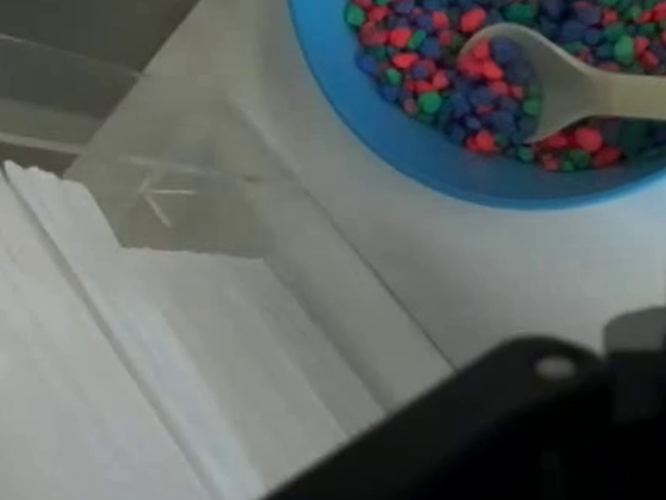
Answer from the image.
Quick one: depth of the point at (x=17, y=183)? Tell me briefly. Relative to the camera, the point at (x=17, y=183) sits at a depth of 30.6 cm.
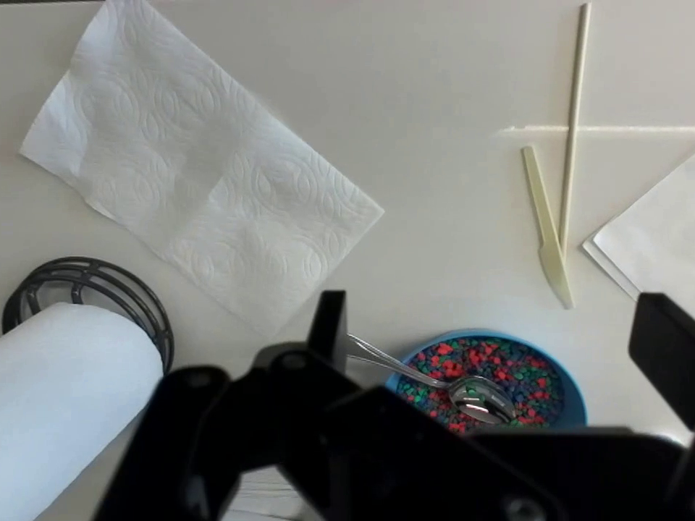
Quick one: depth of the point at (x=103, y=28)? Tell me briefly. Relative to the camera, the point at (x=103, y=28) sits at a depth of 45.4 cm.
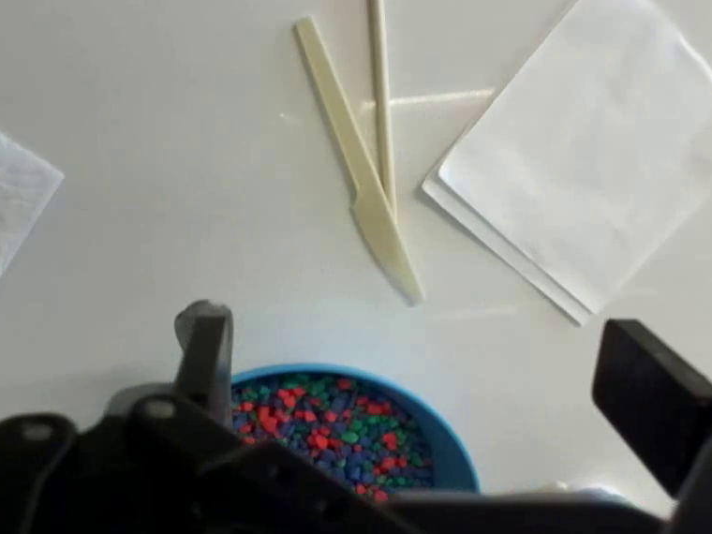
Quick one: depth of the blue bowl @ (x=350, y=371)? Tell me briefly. Relative to the camera, the blue bowl @ (x=350, y=371) sits at a depth of 29.1 cm.
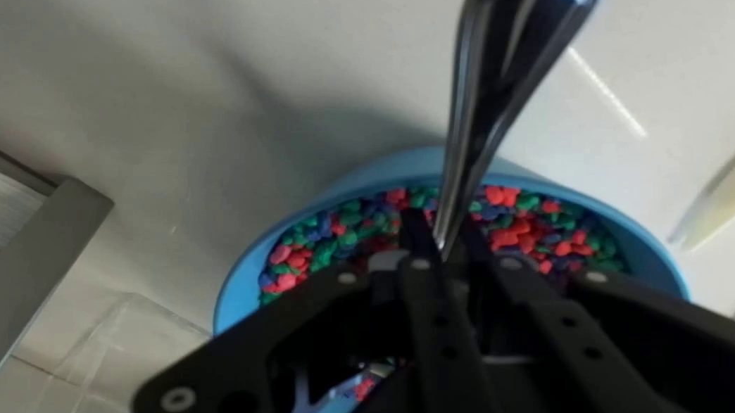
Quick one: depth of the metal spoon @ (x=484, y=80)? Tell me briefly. Relative to the camera, the metal spoon @ (x=484, y=80) sits at a depth of 11.3 cm.
